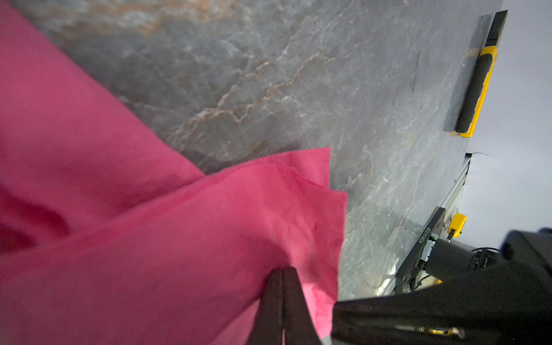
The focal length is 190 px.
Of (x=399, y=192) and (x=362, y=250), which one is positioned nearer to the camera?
(x=362, y=250)

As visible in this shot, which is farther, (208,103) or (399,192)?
(399,192)

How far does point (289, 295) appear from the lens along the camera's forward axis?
0.074 m

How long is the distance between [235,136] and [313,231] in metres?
0.061

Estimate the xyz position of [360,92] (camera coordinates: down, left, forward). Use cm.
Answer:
(-4.6, -5.1, 12.3)

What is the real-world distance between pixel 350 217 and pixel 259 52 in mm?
126

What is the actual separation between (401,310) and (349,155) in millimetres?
82

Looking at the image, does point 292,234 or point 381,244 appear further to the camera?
point 381,244

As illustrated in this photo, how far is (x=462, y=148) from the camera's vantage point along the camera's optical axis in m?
0.388

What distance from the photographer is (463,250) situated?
31.1 cm

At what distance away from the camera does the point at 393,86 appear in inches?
5.85

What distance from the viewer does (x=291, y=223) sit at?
0.309 feet

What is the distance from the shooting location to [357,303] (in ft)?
0.288

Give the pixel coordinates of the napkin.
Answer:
(179, 223)

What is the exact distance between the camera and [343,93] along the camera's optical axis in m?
0.113

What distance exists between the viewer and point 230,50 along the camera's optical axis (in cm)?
6.8

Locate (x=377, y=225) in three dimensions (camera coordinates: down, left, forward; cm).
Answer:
(5.1, -9.7, 19.3)

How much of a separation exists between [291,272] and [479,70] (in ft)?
1.345
